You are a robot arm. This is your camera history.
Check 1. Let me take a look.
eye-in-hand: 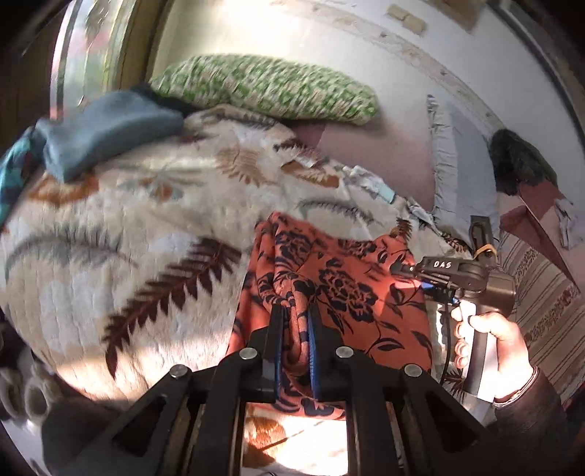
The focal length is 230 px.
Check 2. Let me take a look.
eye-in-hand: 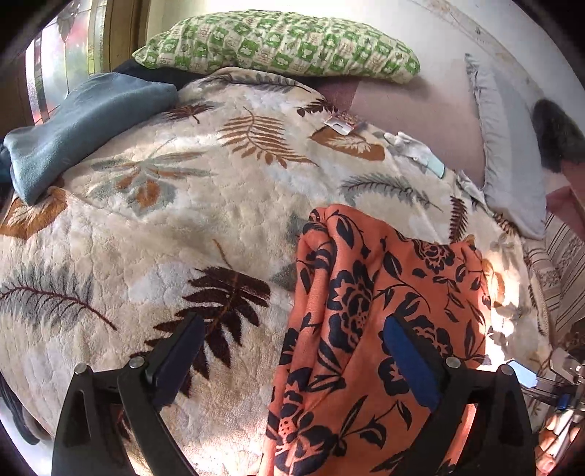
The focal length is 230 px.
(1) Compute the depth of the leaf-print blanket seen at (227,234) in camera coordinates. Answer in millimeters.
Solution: Estimated at 198 mm.
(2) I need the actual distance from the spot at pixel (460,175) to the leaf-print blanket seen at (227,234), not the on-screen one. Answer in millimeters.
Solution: It's about 587 mm.
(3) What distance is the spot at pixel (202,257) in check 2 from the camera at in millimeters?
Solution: 169 mm from the camera.
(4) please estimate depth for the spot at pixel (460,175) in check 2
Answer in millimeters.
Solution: It's about 440 mm away.
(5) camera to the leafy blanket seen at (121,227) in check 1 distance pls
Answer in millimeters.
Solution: Around 221 mm.
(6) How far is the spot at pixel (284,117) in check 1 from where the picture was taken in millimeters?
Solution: Depth: 554 mm.
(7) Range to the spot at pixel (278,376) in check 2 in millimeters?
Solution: 131 mm from the camera.
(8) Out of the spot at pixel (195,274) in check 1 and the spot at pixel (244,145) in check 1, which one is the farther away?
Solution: It would be the spot at pixel (244,145) in check 1.
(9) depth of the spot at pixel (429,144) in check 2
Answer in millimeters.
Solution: Close to 443 mm.
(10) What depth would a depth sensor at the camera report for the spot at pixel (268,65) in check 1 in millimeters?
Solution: Roughly 477 mm.
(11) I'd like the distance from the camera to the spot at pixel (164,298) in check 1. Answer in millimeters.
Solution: Maybe 198 mm.
